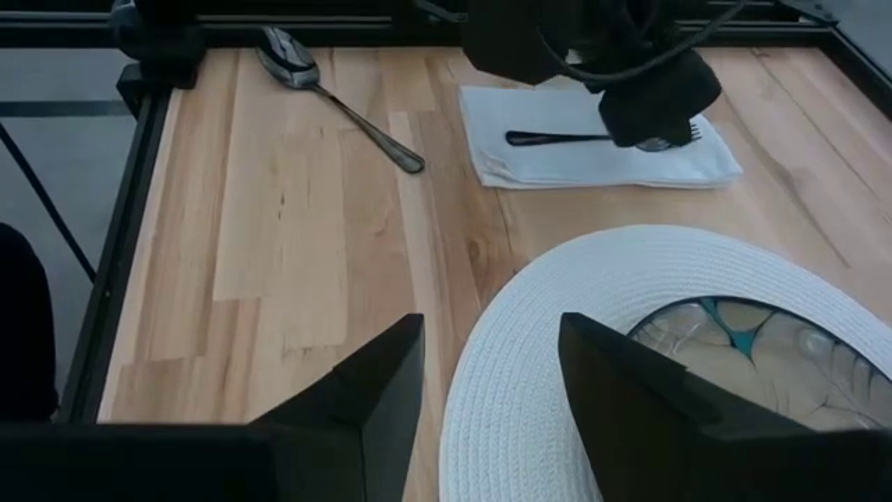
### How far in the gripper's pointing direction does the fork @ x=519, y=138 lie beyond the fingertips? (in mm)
roughly 309 mm

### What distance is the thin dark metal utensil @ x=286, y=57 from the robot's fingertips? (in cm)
roughly 38.7 cm

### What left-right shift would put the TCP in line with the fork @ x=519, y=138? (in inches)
right 2.0 in

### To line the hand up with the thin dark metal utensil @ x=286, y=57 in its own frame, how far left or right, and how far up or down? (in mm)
left 158 mm, up 78 mm

